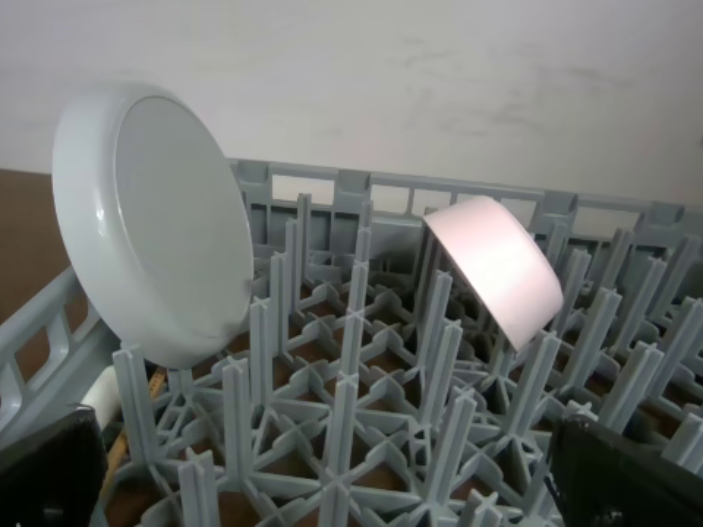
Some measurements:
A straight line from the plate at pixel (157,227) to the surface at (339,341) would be 17.5 cm long.
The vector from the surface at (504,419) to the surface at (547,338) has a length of 7.1 cm.
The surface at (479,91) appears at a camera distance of 54.8 cm.
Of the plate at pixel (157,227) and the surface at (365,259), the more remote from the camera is the surface at (365,259).
